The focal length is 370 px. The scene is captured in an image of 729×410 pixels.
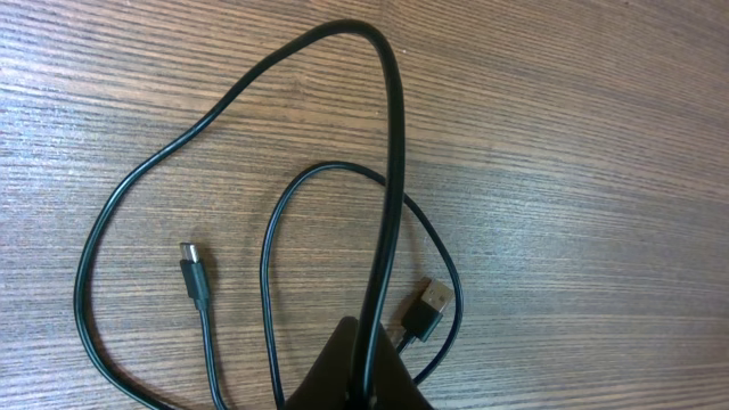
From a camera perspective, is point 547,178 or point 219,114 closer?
point 219,114

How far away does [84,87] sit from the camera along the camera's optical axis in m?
0.135

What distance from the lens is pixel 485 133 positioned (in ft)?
0.635

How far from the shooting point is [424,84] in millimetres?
180

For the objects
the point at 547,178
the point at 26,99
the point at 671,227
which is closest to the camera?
the point at 26,99

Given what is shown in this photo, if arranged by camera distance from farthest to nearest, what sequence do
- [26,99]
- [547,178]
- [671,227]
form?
1. [671,227]
2. [547,178]
3. [26,99]

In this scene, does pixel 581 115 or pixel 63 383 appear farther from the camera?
pixel 581 115

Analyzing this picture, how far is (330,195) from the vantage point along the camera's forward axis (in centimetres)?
16.8

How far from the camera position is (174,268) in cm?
14.9

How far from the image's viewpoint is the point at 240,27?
152 millimetres

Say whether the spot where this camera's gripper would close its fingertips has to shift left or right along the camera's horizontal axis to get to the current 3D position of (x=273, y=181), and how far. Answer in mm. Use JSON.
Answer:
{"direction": "left", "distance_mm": 38}

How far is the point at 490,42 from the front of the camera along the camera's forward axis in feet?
0.628

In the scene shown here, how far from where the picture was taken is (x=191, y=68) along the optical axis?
0.482 feet

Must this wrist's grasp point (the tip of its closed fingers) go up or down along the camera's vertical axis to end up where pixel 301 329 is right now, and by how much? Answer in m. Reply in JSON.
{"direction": "down", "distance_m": 0.022}

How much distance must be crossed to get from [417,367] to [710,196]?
0.244 metres

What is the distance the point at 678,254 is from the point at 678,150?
0.232ft

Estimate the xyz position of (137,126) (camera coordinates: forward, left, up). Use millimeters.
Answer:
(142, 88, 31)

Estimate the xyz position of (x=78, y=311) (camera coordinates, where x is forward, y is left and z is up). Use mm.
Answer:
(137, 108, -40)

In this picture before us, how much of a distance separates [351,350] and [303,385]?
0.047 feet

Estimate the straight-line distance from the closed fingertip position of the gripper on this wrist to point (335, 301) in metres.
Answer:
0.078

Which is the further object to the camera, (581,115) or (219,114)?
(581,115)

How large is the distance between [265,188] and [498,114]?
12.6 centimetres

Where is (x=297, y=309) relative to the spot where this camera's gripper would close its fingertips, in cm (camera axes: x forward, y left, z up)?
(7.1, 2.9, -1.3)

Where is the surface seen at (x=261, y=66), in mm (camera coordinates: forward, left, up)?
(154, 43, 58)

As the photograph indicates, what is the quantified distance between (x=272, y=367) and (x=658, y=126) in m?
0.271

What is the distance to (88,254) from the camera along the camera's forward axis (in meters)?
0.137

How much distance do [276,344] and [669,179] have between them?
0.266 metres
